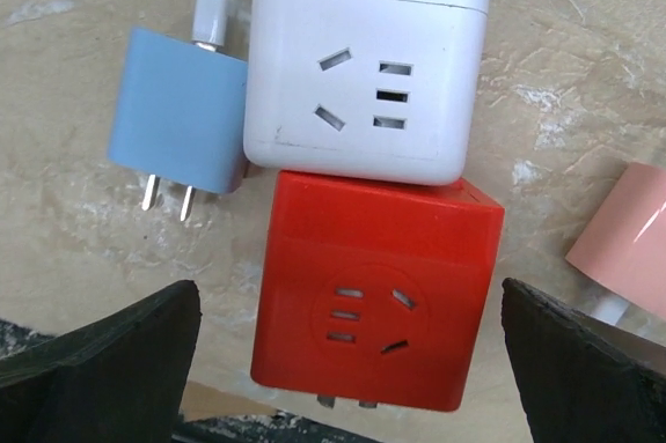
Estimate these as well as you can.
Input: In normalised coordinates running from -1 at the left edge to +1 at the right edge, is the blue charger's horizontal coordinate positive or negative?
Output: Negative
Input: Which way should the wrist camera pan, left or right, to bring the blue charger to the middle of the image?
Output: Left
